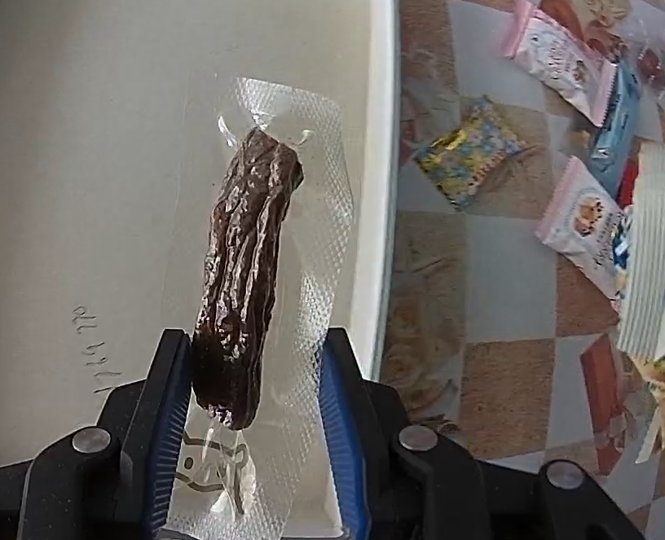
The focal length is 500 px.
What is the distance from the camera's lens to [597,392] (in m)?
0.275

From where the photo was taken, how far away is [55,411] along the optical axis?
0.188m

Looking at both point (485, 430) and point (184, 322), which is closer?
point (184, 322)

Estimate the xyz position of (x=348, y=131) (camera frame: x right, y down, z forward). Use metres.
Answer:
(0.008, -0.066, 0.233)

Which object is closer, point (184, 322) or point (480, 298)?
point (184, 322)

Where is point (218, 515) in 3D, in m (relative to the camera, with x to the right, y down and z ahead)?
(-0.030, 0.073, 0.132)

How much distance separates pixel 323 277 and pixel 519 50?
21.6 cm

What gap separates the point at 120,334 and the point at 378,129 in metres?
0.146

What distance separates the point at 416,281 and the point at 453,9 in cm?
16.1

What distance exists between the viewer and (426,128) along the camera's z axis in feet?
0.818

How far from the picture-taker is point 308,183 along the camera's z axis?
4.71 inches

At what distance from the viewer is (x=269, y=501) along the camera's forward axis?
0.447 ft

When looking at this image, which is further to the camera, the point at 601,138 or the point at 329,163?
the point at 601,138

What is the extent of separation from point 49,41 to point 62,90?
0.030m

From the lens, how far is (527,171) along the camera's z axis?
0.266 meters

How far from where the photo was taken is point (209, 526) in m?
0.132

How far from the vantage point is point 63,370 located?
0.190 metres

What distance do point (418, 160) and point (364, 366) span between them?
10.8 cm

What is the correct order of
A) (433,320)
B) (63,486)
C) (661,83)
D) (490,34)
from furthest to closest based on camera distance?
(661,83) → (490,34) → (433,320) → (63,486)

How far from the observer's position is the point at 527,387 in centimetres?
25.9

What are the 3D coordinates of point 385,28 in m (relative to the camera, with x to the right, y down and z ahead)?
(0.029, -0.114, 0.219)

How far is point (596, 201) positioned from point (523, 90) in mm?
78

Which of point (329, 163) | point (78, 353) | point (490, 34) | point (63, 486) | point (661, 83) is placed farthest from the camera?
point (661, 83)
